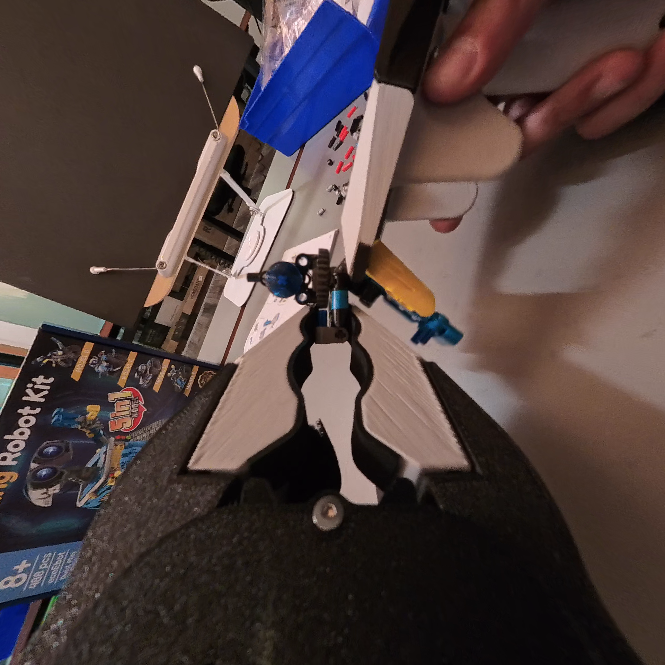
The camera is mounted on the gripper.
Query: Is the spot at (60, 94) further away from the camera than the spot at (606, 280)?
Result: Yes
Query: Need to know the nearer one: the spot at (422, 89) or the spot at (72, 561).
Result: The spot at (422, 89)
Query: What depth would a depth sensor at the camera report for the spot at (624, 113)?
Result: 117mm
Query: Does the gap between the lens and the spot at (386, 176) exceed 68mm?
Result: Yes
